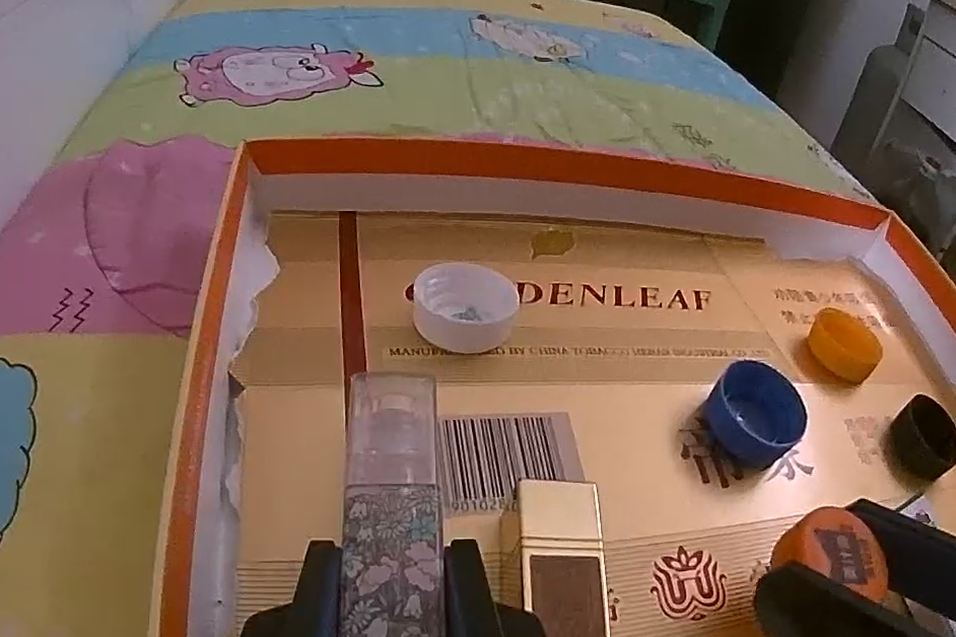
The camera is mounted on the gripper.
Operator: From the camera's view, to reach the white cap seen at [463, 303], which way must the plain orange cap seen at [842, 344] travel horizontally?
Robot: left
Operator: From the camera's view, to reach the tray seen at [199, 339], which way must the gold box seen at [559, 561] travel horizontally?
Robot: left
Operator: In the camera image, is the blue cap seen at [754, 413] up or down from the white cap seen at [463, 303]?
Robot: down
Operator: In the photo, compared with the spray bottle, is the tray seen at [199, 339] down or up?
Robot: up
Operator: In the camera view, which way is the plain orange cap seen at [842, 344] from the spray bottle: left or right?
Robot: right
Operator: Which way, right or left, should the blue cap seen at [754, 413] be shifted to be centred horizontally in the image?
Robot: left
Operator: Would a person carrying the spray bottle over to the black cap seen at [922, 438] have to move it toward the right or the left side of the photo?
Robot: right
Operator: Does the white cap seen at [463, 303] measure under 7.2 cm across? True or false?
Robot: true
